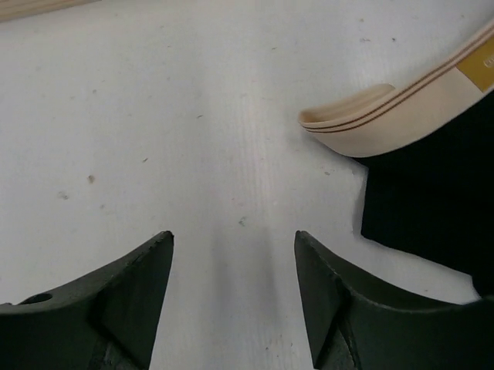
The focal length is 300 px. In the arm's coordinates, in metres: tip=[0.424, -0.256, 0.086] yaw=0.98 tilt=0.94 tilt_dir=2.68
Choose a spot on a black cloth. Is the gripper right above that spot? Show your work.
Black cloth: pixel (429, 206)
Where the gripper would land: (256, 229)
Offset right in the image ~ 0.118 m
Offset up in the image ~ 0.016 m
Image right, in the arm's axes = (cos(yaw), sin(yaw)) = (cos(0.98), sin(0.98)) = (0.557, 0.830)
Image up, in the arm's axes = (-sin(yaw), cos(yaw)) = (-0.830, 0.557)
Move = offset right * image right + offset up * image up = 0.118 * (0.557, 0.830) + 0.016 * (-0.830, 0.557) = (0.052, 0.107) m
Goal = tip + move = (0.424, -0.256) + (0.052, 0.107) = (0.476, -0.149) m
Length of the move = sqrt(0.052**2 + 0.107**2) = 0.119 m
Lined up (within 0.02 m)? 0.119 >= 0.02, so no
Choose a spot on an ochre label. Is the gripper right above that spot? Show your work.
Ochre label: pixel (477, 65)
Where the gripper would land: (256, 229)
Offset right in the image ~ 0.150 m
Offset up in the image ~ 0.109 m
Image right, in the arm's axes = (cos(yaw), sin(yaw)) = (cos(0.98), sin(0.98)) = (0.557, 0.830)
Image up, in the arm's axes = (-sin(yaw), cos(yaw)) = (-0.830, 0.557)
Move = offset right * image right + offset up * image up = 0.150 * (0.557, 0.830) + 0.109 * (-0.830, 0.557) = (-0.007, 0.185) m
Goal = tip + move = (0.424, -0.256) + (-0.007, 0.185) = (0.417, -0.071) m
Length of the move = sqrt((-0.007)**2 + 0.185**2) = 0.185 m
Lined up (within 0.02 m)? 0.185 >= 0.02, so no
